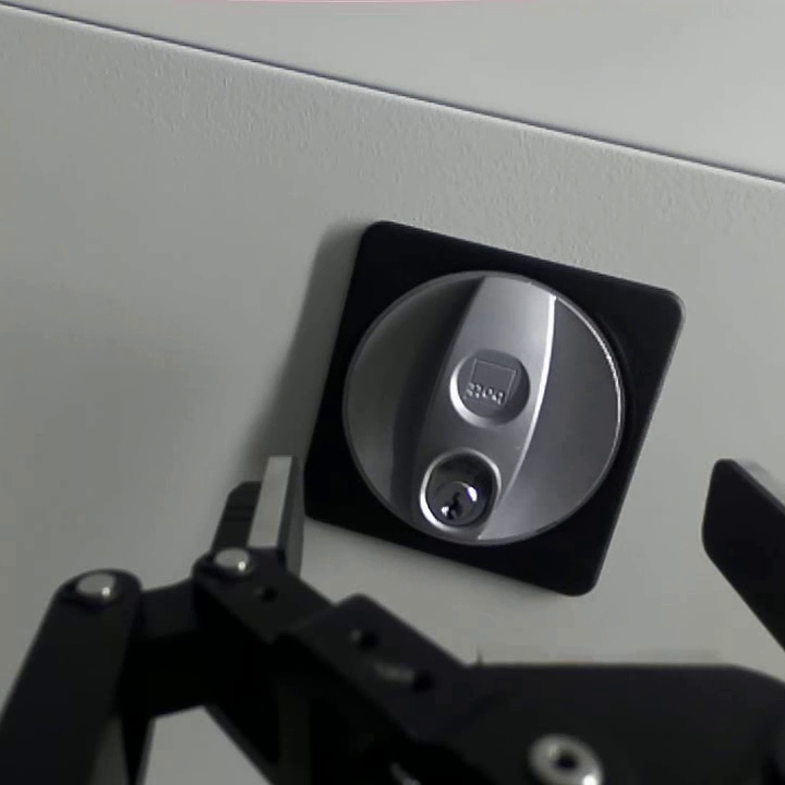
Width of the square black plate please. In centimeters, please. 8.6
